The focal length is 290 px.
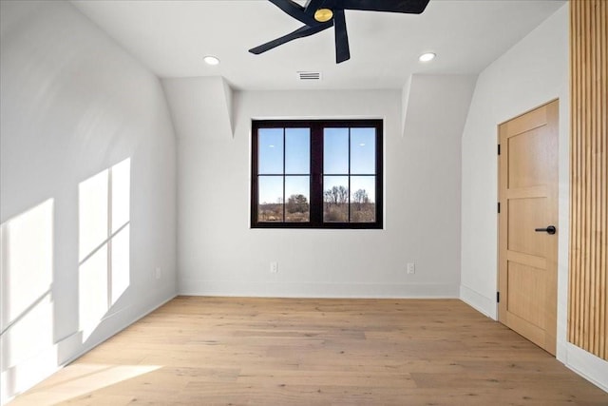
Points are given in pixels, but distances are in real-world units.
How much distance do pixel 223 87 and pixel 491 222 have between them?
10.5 feet

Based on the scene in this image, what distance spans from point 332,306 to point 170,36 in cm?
304

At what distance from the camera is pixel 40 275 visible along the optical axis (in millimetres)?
1870

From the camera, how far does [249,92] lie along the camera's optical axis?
12.0 ft

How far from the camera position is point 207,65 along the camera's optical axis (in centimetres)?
300

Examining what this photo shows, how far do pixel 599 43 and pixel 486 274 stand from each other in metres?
2.12

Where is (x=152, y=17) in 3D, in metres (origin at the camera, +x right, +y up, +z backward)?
(-1.16, 1.42, -2.24)

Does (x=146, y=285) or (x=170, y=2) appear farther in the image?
(x=146, y=285)

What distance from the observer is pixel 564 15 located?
6.93ft

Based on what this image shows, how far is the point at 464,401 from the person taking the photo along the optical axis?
169 centimetres

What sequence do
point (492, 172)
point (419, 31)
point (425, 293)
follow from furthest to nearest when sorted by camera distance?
point (425, 293) → point (492, 172) → point (419, 31)

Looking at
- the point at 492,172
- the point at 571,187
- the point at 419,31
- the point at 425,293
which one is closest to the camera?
the point at 571,187

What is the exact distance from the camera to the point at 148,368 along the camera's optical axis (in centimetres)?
202

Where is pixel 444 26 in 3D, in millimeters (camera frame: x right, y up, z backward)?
(1110, 1400, -2326)

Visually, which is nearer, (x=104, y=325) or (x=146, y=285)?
(x=104, y=325)

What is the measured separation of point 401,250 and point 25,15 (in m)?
3.79

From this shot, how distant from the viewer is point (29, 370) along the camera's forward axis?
5.90 feet

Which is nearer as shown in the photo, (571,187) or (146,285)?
(571,187)

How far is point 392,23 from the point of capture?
229 cm

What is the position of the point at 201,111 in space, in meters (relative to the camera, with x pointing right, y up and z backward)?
(-1.22, 1.09, -3.50)

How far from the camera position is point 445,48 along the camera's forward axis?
2.66 meters

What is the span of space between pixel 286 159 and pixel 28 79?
2460mm

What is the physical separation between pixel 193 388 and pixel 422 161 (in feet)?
10.6
